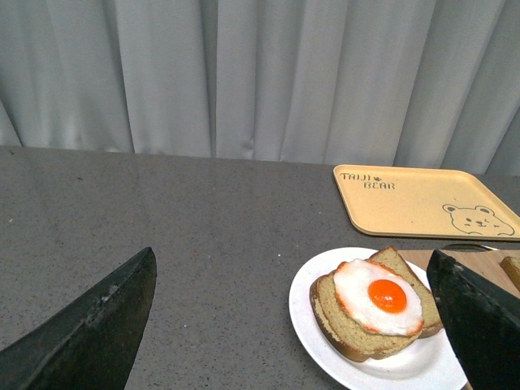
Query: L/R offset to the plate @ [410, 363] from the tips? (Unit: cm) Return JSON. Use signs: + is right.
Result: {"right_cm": 14.8}
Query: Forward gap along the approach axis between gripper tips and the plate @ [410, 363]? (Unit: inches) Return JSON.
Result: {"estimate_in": 5.0}
